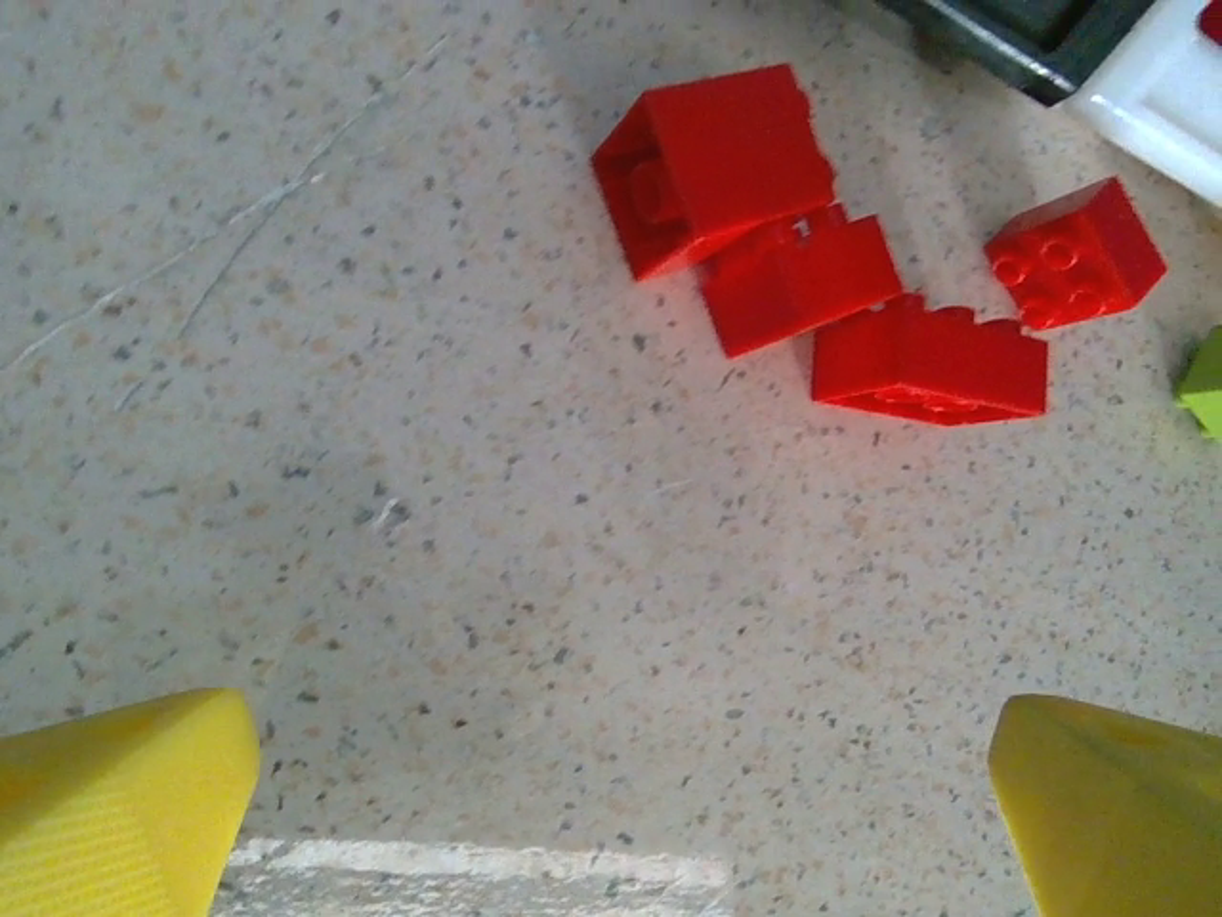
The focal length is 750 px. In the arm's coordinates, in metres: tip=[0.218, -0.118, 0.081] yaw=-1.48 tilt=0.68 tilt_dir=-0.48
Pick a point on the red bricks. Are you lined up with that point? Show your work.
Red bricks: pixel (802, 287)
Going straight down, the gripper lands at: (486, 643)
Gap right in the image ≈ 0.059 m
Gap up in the image ≈ 0.076 m
Image right, in the arm's axes = (cos(yaw), sin(yaw)) = (cos(-1.48), sin(-1.48)) = (0.091, -0.996)
Image up, in the arm's axes = (-sin(yaw), cos(yaw)) = (0.996, 0.091)
Move = gap right × image right + gap up × image up = 0.059 × (0.091, -0.996) + 0.076 × (0.996, 0.091) = (0.081, -0.052) m
Goal = tip + move = (0.218, -0.118) + (0.081, -0.052) = (0.299, -0.170) m
Distance to move = √(0.081² + (-0.052)²) = 0.096 m
Lined up (within 0.02 m)? 0.096 ≥ 0.02, so no
